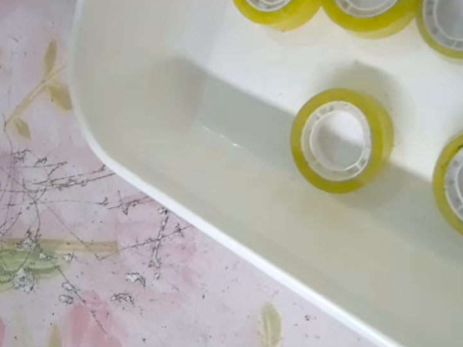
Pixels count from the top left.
[request] Let me know whether the yellow tape roll at <340, 129> exceeds 2 cm in width. Write 1 for yes and 0 for no.
[reply] 1
[request] Depth to the yellow tape roll at <340, 129>, please. [cm] Leave out the unit.
[reply] 22.1
